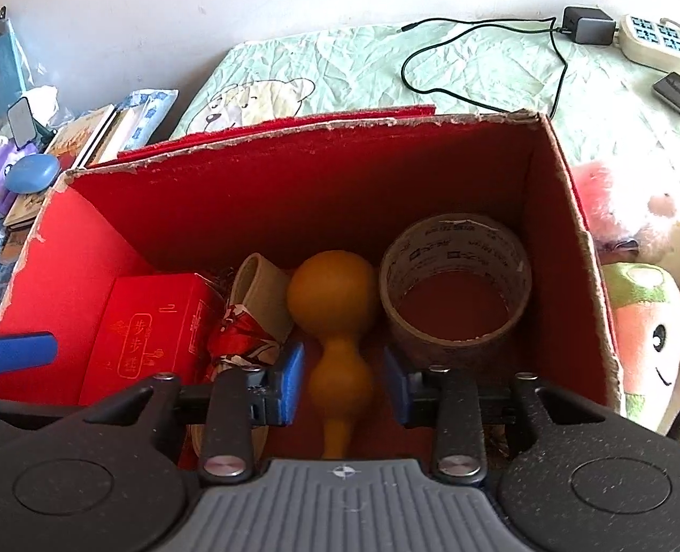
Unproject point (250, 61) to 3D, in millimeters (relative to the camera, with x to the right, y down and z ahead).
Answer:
(-119, -284, 470)

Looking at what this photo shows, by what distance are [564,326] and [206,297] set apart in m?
0.20

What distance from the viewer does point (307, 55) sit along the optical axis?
0.44 metres

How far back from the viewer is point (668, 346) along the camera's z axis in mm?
138

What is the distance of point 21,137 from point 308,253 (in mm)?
598

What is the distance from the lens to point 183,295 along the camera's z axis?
23.7 centimetres

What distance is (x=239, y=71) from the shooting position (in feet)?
1.51

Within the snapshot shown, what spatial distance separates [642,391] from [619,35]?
452mm

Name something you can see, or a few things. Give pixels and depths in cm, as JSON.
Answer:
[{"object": "gourd", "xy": [337, 328], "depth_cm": 21.2}, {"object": "red cardboard box", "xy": [566, 205], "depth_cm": 12.5}, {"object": "tape roll", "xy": [454, 280], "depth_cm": 24.8}]

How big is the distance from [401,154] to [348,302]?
0.264ft

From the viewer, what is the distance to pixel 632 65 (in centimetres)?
32.6

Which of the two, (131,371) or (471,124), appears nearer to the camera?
(471,124)

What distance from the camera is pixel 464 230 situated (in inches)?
8.57

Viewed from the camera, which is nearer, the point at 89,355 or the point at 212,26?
the point at 89,355

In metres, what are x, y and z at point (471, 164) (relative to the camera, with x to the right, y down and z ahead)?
(0.063, -0.053, 0.180)

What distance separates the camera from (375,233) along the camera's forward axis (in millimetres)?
234

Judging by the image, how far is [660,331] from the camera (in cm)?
14.0

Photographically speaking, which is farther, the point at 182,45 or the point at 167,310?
the point at 182,45
